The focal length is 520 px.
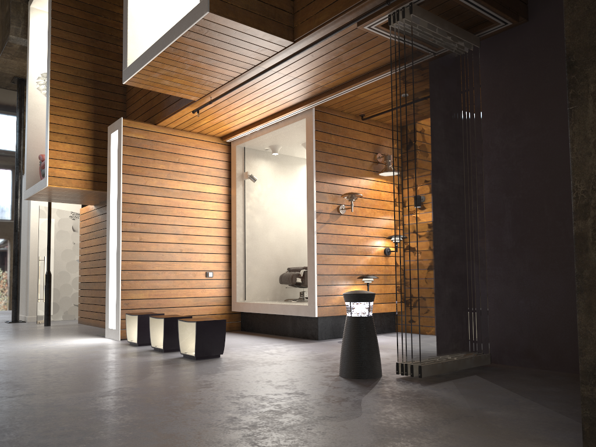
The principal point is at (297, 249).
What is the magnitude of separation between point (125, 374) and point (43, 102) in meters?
6.60

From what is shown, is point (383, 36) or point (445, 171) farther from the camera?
point (383, 36)

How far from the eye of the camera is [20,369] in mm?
4715

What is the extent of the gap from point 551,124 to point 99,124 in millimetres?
6559

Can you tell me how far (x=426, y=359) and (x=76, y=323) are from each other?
26.4ft

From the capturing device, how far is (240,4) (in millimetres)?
4590

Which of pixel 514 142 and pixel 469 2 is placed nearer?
pixel 469 2

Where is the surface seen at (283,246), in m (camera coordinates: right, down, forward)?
(-0.24, -0.05, 8.60)

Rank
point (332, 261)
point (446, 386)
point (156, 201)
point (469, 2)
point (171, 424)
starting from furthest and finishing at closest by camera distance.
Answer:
point (156, 201)
point (332, 261)
point (469, 2)
point (446, 386)
point (171, 424)

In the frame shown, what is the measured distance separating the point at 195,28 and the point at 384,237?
155 inches

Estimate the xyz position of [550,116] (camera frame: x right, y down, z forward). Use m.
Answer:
(2.16, -1.13, 4.41)

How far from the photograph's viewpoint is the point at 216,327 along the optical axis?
17.2 ft

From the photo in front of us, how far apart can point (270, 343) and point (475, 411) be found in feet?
12.2

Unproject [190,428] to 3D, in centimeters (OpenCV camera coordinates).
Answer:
(-57, 95, 275)

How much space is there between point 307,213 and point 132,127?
2.83m

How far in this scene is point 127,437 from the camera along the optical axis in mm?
2593

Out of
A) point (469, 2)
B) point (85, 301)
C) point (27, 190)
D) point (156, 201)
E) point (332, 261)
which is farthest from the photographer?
point (85, 301)

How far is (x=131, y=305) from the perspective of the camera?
23.3ft

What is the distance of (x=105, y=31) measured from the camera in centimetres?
829

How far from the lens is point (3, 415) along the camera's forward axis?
3058 millimetres

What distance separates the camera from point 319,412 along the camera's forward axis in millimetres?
3034

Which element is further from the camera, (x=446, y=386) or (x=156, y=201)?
(x=156, y=201)

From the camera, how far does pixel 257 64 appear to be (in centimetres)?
546
